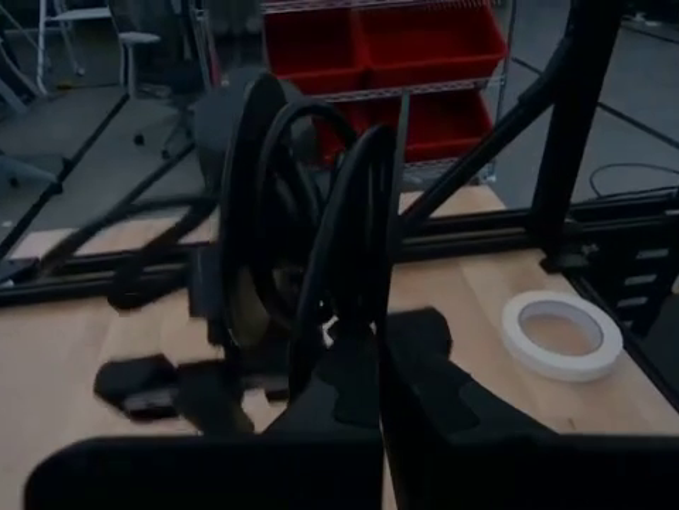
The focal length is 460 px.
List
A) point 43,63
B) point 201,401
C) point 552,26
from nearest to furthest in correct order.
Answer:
point 201,401, point 43,63, point 552,26

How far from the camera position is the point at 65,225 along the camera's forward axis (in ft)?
7.19

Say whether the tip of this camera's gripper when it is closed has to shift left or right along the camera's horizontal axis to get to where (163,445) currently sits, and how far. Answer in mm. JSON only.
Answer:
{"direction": "left", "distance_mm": 23}

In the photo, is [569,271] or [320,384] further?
[569,271]

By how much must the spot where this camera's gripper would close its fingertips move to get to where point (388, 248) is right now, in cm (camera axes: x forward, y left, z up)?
(0.1, -0.2, 2.1)

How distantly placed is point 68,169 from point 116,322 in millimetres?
2389

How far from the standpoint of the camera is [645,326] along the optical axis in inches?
27.34

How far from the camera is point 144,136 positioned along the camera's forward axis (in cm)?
309.3

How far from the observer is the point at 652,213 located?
649 millimetres

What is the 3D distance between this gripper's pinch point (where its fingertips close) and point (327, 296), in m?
0.02

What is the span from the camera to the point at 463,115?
1.91m

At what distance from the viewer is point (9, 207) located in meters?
2.37

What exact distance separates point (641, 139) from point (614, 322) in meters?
2.62

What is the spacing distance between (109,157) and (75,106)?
45.85 inches

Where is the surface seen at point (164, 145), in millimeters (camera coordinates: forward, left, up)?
(2942, 1127, 706)

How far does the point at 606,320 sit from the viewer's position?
468mm

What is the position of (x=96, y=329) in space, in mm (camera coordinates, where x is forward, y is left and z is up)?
(530, 284, -87)

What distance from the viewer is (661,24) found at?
13.968 feet

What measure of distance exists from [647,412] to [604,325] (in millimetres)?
92

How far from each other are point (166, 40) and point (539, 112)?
277.1cm

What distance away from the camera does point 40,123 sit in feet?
10.85

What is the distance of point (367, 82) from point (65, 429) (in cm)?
157.6

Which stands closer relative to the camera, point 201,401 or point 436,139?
point 201,401

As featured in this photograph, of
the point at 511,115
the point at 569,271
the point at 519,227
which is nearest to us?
the point at 511,115

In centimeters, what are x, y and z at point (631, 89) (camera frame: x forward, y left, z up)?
(323.5, -206.9, 116.7)

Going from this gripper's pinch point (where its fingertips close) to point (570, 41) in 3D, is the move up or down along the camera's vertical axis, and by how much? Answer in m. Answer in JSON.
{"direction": "up", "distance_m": 0.236}

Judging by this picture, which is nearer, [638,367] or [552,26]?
[638,367]
